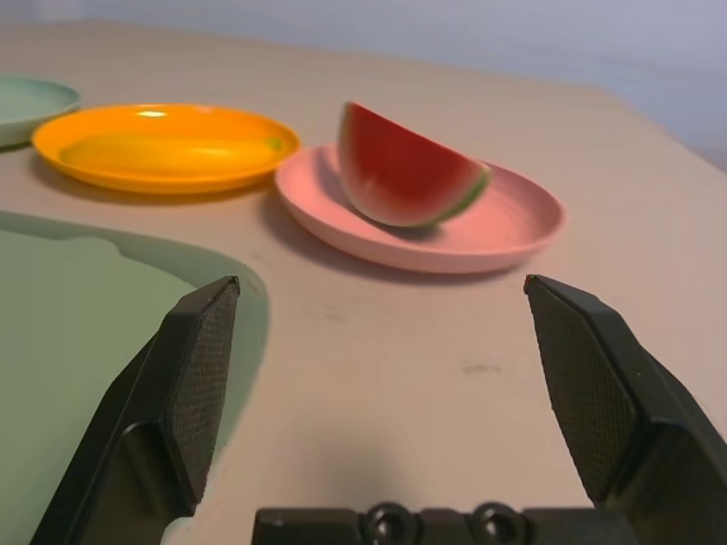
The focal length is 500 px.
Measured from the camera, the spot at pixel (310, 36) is 91 cm away.
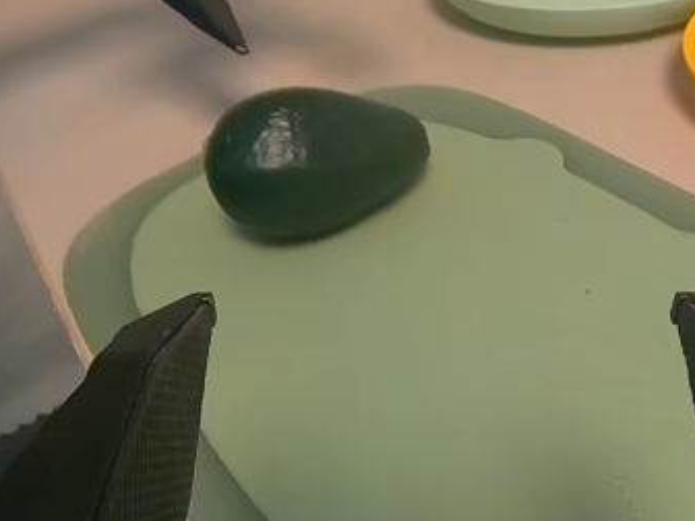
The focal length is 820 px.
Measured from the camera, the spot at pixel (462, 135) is 38 cm away.
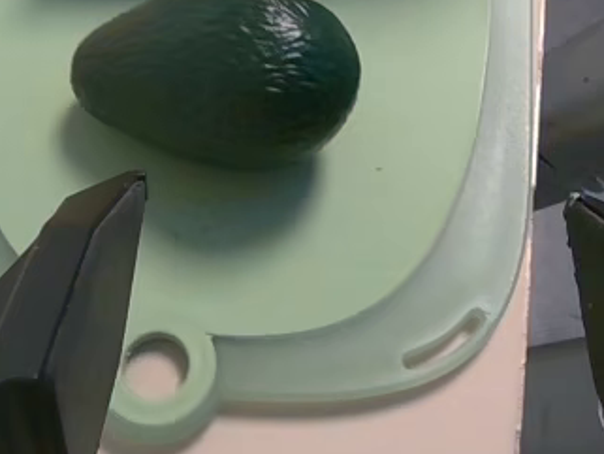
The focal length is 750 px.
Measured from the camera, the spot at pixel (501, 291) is 25 cm away.
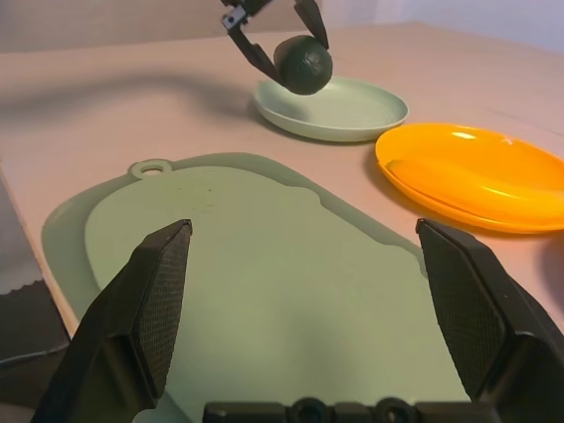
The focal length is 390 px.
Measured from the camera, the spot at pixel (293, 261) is 28 cm away.
